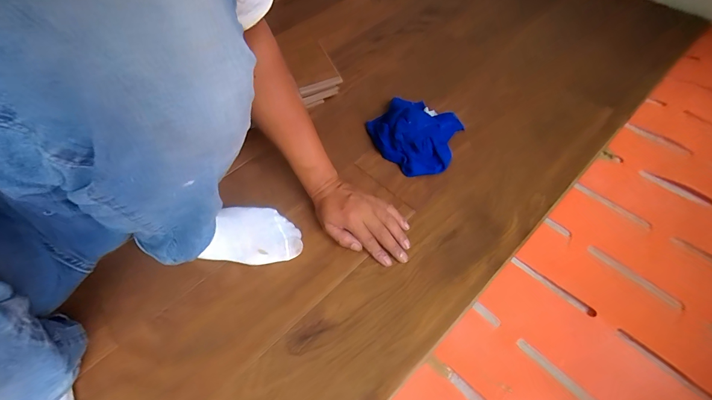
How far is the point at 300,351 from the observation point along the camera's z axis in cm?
44.9

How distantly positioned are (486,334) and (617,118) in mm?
497

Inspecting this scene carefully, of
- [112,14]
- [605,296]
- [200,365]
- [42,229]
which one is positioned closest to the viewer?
[112,14]

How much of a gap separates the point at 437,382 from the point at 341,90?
1.834ft

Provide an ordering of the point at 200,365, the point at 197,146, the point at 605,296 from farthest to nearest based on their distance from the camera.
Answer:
the point at 605,296, the point at 200,365, the point at 197,146

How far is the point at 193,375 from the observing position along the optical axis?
441 mm

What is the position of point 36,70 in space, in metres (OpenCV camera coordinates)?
(-0.131, -0.053, 0.138)

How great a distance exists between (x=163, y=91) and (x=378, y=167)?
47.1 cm

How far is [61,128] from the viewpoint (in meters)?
0.15

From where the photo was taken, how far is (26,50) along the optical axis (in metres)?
0.13

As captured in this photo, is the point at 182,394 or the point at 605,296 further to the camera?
the point at 605,296

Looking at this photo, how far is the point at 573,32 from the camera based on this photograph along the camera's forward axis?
0.76 metres

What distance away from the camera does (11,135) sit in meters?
0.16

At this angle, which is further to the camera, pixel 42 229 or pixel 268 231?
pixel 268 231

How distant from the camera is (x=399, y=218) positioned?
1.719 ft

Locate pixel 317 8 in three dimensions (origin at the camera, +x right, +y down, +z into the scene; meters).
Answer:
(-0.123, -0.613, 1.078)

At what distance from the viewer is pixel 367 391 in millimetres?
418

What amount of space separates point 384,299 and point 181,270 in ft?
1.05

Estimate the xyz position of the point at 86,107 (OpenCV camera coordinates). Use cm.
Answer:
(-11.9, -4.1, 14.9)

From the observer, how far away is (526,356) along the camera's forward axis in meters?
0.44

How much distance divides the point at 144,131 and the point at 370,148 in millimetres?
494

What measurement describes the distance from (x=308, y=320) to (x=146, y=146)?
0.36 m

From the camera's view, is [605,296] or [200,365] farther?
[605,296]
